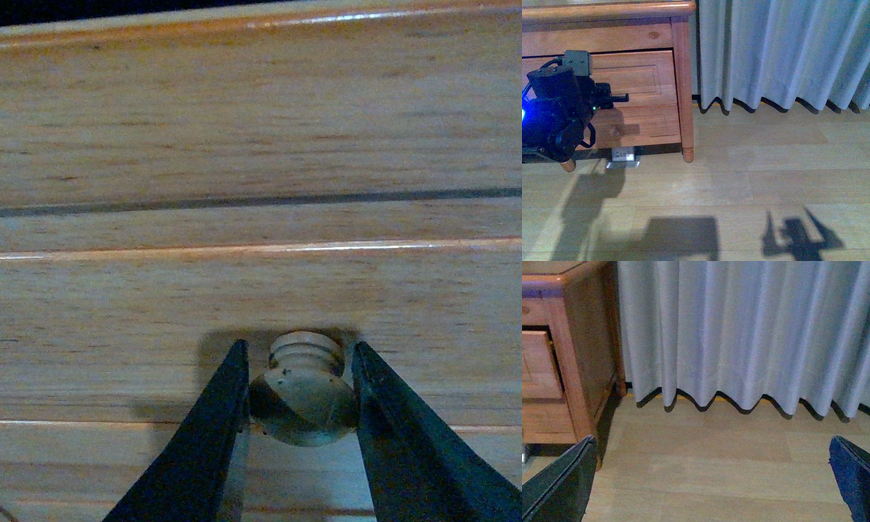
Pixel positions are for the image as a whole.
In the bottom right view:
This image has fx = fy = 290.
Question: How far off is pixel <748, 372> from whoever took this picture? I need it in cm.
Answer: Pixel <748, 372> is at a depth of 89.0 cm.

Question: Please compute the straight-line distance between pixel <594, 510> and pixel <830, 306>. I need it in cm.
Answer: The estimated distance from pixel <830, 306> to pixel <594, 510> is 81.9 cm.

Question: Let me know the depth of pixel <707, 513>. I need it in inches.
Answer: From where the picture was taken, pixel <707, 513> is about 26.8 in away.

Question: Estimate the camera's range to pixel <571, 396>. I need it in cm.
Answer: Pixel <571, 396> appears at a camera distance of 60.4 cm.

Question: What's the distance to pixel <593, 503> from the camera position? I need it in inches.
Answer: The z-distance from the camera to pixel <593, 503> is 27.2 in.

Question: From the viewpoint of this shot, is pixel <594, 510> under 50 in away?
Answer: Yes

